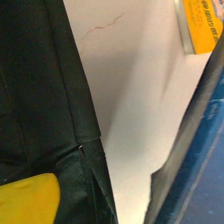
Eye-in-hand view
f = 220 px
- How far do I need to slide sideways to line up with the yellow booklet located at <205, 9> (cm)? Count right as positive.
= 9.8
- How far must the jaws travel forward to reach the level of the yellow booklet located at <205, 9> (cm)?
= 32.6
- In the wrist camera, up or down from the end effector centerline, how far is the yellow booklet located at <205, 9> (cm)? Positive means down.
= -5.6
